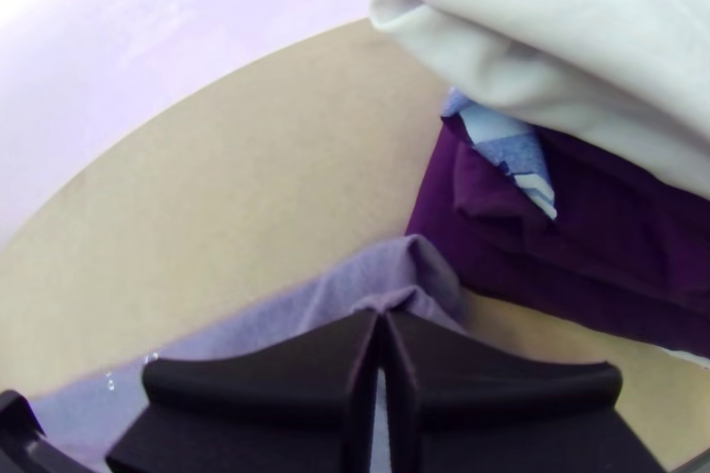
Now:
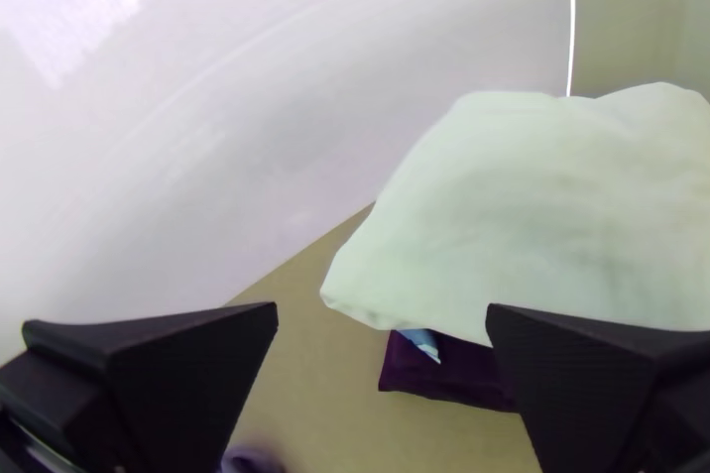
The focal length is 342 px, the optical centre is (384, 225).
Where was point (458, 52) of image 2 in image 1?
out of view
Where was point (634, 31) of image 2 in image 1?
out of view
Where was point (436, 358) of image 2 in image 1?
[550, 207]
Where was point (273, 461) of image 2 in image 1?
hidden
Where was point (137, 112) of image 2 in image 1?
out of view
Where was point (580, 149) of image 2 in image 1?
out of view
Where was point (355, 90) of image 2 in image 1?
out of view
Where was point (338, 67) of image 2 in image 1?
out of view
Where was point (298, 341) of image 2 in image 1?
[253, 173]
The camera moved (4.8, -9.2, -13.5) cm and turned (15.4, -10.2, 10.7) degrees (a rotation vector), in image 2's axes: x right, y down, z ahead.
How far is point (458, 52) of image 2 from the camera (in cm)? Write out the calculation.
In image 1: out of view, so can't triangulate
Estimated depth ≈ 48.2 cm
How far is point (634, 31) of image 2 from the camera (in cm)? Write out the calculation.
In image 1: out of view, so can't triangulate
Estimated depth ≈ 50.4 cm
